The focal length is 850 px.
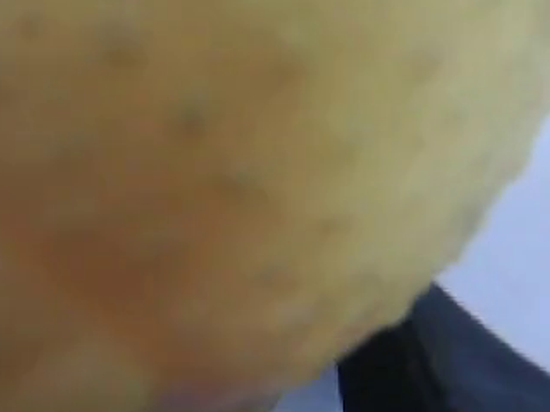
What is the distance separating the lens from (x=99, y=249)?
5.5 cm

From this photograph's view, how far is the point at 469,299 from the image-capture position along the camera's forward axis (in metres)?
0.133

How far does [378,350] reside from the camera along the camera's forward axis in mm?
108

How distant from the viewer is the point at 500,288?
0.132 m

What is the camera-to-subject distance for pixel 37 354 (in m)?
0.058

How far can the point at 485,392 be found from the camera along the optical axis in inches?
3.08

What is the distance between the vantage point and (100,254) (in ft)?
0.182
